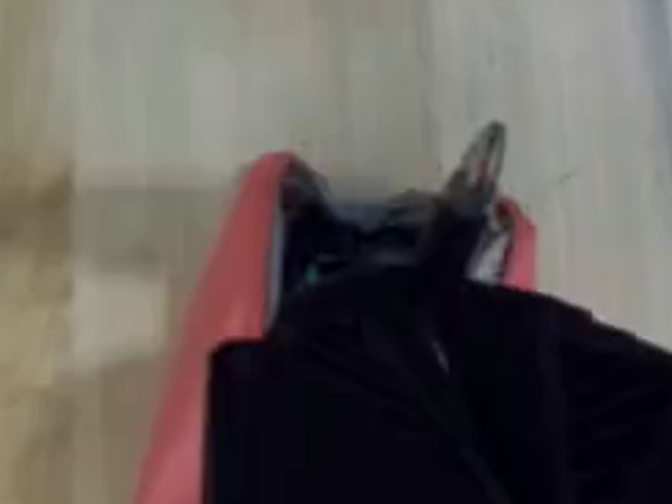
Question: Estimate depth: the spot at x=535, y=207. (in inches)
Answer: 15.0 in.

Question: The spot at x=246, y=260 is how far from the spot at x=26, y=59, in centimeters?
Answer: Just about 16.7 cm.

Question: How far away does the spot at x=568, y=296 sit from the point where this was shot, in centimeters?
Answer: Looks like 37.7 cm.

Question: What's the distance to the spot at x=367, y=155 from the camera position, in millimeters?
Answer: Close to 376 mm.

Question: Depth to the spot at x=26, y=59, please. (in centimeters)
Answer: 36.7 cm, roughly.

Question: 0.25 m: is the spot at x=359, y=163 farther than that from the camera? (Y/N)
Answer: Y.

